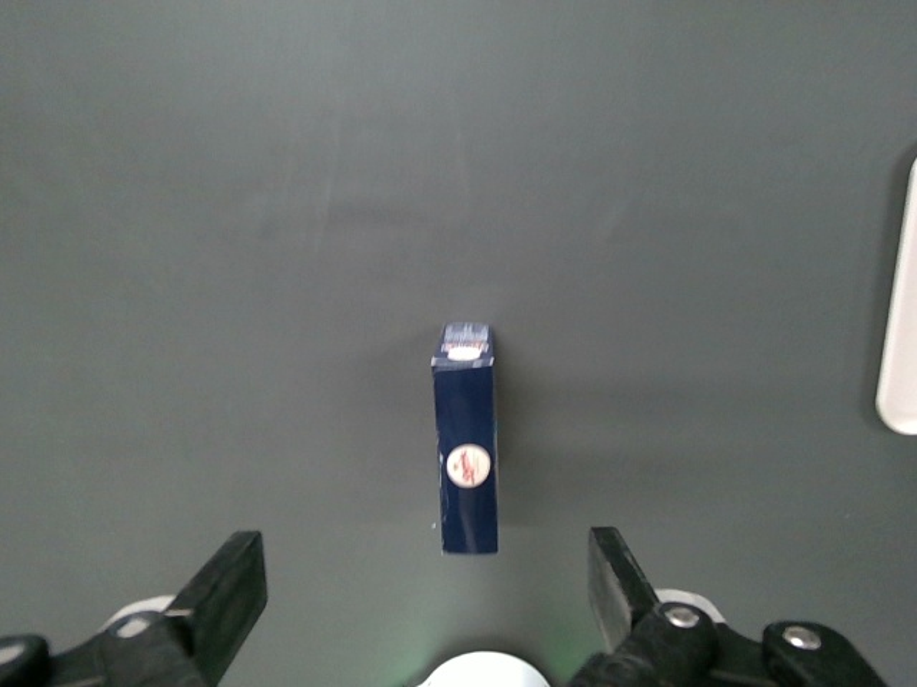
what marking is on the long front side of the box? a white circle with a red design
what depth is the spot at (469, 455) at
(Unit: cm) 40.3 cm or so.
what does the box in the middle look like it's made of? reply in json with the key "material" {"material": "cardboard"}
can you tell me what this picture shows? a narrow dark blue box sits on a plain grey surface, with black gripper fingers at the bottom and part of a pale, round-cornered object at the right edge.
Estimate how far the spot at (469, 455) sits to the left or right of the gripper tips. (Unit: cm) Best guess: 1.8 cm right.
